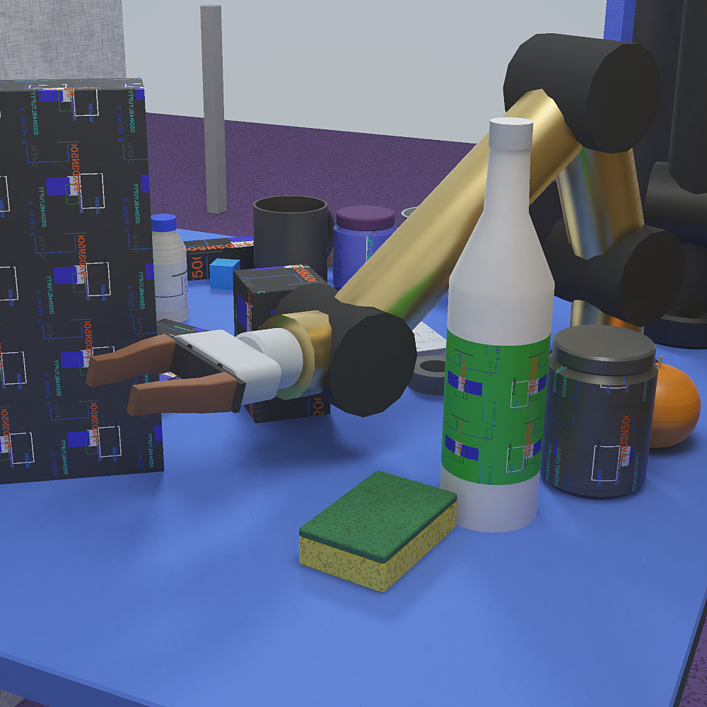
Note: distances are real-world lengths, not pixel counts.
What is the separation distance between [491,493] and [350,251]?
578 millimetres

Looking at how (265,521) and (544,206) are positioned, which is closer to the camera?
(265,521)

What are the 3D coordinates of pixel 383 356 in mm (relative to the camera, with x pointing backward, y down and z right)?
(-932, 3, 25)

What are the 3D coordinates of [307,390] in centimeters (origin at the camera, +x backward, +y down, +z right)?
(-90.4, 2.9, -3.7)

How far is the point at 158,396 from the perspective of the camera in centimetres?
77.9

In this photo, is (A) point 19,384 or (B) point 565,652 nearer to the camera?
(B) point 565,652

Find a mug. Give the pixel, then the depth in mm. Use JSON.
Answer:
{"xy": [293, 232], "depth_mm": 1342}

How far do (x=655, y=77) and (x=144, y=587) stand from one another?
0.58 meters

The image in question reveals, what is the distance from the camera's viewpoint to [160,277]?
4.144 feet

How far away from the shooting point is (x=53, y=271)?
867mm

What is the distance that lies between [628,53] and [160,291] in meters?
0.59

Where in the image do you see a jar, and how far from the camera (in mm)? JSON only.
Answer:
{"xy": [599, 411], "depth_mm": 875}

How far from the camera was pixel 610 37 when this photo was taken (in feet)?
11.29

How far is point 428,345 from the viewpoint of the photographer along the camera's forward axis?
3.875 ft

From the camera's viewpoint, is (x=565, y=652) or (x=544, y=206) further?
(x=544, y=206)

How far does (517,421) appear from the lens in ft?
2.71

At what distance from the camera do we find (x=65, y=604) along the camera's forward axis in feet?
2.50

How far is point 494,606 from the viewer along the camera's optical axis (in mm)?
766

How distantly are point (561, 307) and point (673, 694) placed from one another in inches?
28.55
